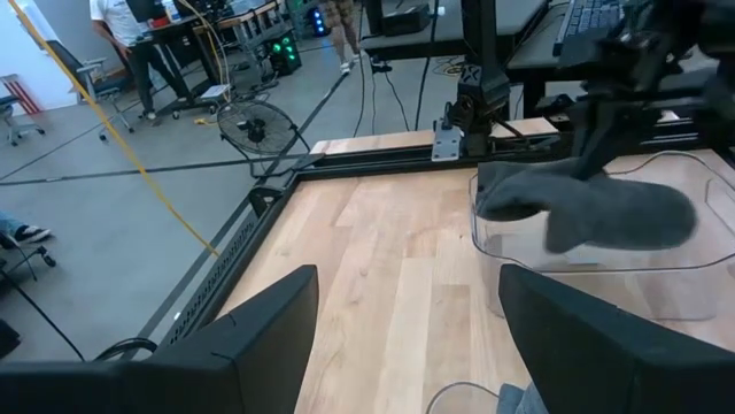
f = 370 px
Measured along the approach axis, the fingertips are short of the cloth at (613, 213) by 23 cm.
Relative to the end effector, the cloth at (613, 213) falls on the right.
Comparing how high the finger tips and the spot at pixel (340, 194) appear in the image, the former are lower.
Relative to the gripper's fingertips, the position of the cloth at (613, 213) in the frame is higher.
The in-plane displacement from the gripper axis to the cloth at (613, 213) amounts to 22 cm right and 7 cm down.
